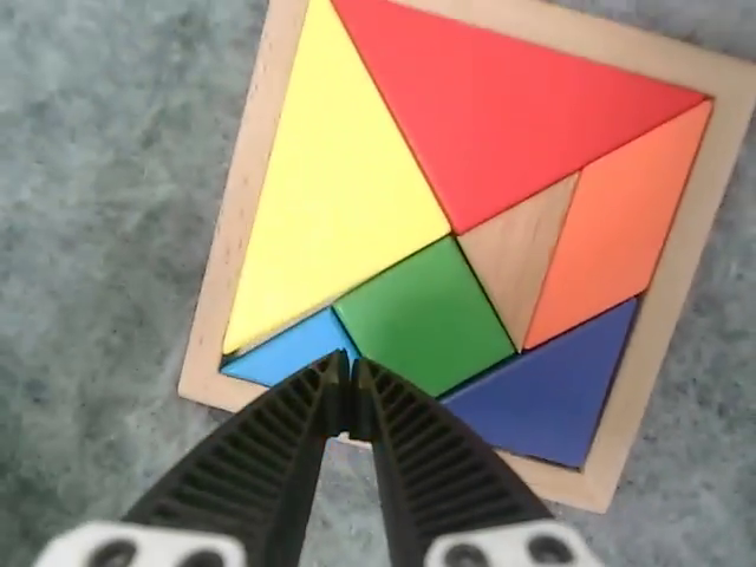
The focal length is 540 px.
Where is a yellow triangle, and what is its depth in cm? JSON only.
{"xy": [347, 206], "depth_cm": 14.7}
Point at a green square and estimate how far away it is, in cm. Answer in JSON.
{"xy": [423, 319], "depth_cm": 15.0}
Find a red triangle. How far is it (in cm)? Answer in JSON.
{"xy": [502, 115], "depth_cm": 14.3}
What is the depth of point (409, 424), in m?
0.10
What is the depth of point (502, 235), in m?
0.15
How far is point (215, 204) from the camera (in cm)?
15.1
